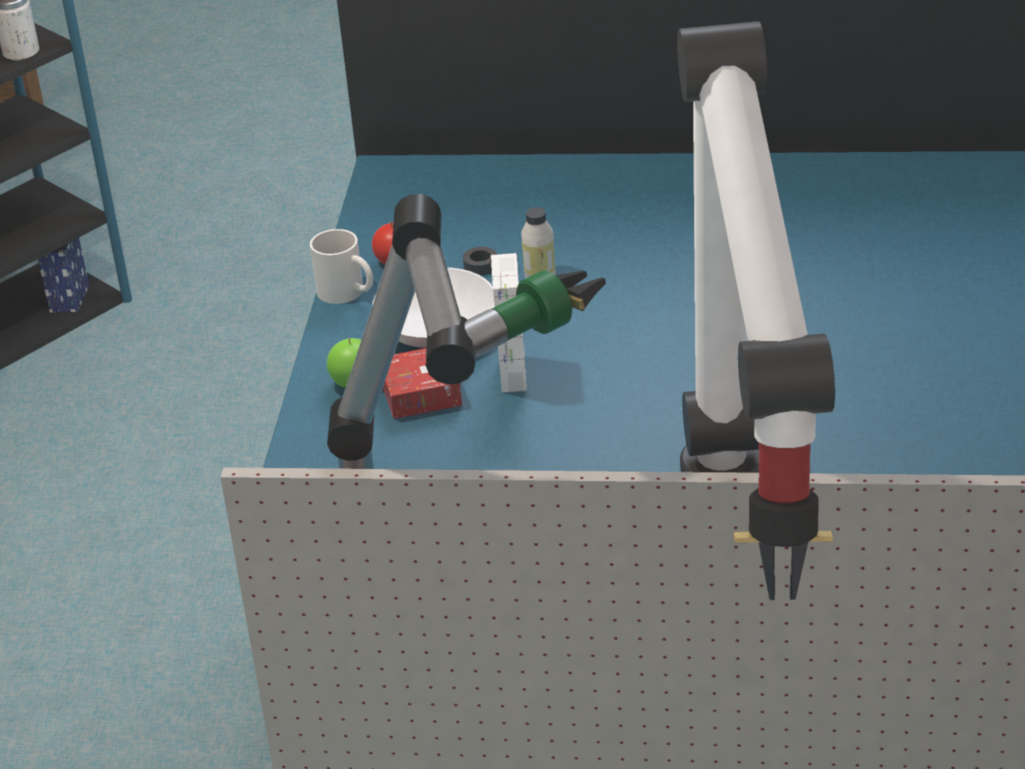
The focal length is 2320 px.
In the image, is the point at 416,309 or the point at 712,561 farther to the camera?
the point at 416,309

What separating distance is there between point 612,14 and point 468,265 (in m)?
0.496

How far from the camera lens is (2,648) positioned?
4229 millimetres

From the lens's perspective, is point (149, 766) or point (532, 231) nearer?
point (532, 231)

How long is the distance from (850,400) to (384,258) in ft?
2.545

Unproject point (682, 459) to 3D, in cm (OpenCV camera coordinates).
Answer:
(22.8, 10.0, 310.6)

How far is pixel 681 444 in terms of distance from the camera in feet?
10.463

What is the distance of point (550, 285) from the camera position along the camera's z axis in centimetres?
284.3

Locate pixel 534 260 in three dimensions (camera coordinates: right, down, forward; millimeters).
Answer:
(33, -188, 3510)

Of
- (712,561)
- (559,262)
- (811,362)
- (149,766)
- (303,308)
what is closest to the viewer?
(811,362)

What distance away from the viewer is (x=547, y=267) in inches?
138.65

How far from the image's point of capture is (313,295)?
5.107 metres

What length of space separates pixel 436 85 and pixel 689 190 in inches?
18.11

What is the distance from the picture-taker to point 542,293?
2.835m

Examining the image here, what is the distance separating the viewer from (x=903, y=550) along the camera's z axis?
117.14 inches

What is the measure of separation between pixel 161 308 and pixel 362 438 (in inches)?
85.80

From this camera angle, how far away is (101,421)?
15.675 feet
